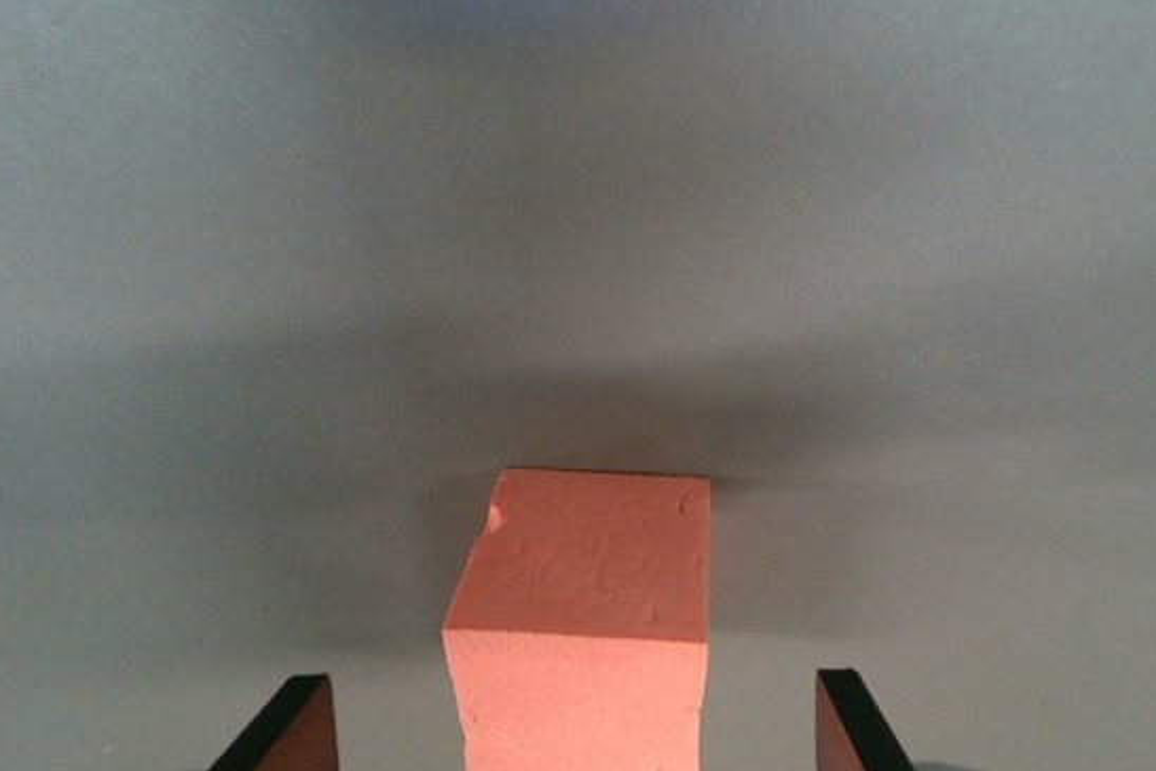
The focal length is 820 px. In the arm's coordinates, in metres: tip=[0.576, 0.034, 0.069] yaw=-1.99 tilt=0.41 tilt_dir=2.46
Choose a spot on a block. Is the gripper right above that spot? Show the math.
Block: pixel (580, 634)
Spot straight below the gripper: (621, 456)
Gap right in the image ≈ -0.003 m
Gap up in the image ≈ -0.010 m
Image right, in the arm's axes = (cos(yaw), sin(yaw)) = (cos(-1.99), sin(-1.99)) = (-0.407, -0.913)
Image up, in the arm's axes = (-sin(yaw), cos(yaw)) = (0.913, -0.407)
Move = gap right × image right + gap up × image up = -0.003 × (-0.407, -0.913) + (-0.010) × (0.913, -0.407) = (-0.008, 0.007) m
New position = tip + move = (0.576, 0.034) + (-0.008, 0.007) = (0.568, 0.041) m
Length of the move = √((-0.008)² + 0.007²) = 0.011 m
Lined up (within 0.02 m)? 0.011 < 0.02, so yes
